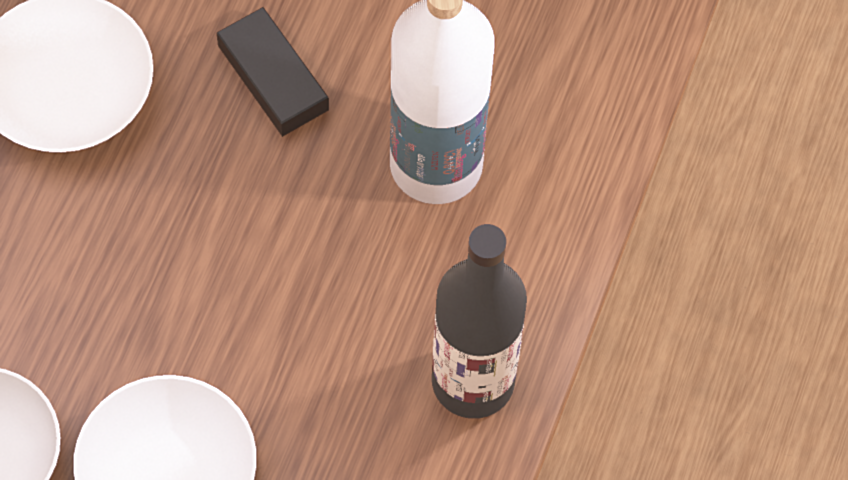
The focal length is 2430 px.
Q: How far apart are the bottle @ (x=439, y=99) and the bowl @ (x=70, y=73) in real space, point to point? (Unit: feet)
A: 1.4
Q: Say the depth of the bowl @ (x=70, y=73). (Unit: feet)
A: 7.6
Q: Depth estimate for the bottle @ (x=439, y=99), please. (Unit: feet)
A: 6.9
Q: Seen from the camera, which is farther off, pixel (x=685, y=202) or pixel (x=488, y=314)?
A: pixel (x=685, y=202)
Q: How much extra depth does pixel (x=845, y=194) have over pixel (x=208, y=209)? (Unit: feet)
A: 3.0
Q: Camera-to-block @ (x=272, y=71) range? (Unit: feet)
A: 7.5
